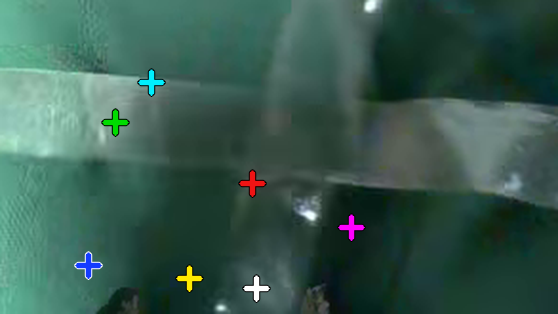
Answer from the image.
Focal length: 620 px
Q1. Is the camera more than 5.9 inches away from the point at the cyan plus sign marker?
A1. No.

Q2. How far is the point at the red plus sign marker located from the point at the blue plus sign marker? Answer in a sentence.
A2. That's roughly 1.1 inches.

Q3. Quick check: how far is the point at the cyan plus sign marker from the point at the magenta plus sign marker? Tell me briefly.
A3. Close to 1.5 inches.

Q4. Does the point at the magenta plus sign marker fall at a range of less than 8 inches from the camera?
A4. Yes.

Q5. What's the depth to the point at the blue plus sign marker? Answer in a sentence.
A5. The camera is 3.7 inches from the point at the blue plus sign marker.

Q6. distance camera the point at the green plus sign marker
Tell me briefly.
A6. 3.8 inches from the camera.

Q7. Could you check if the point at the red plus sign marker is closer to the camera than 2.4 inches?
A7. No.

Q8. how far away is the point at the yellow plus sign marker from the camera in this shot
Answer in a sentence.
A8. It's 3.8 inches away.

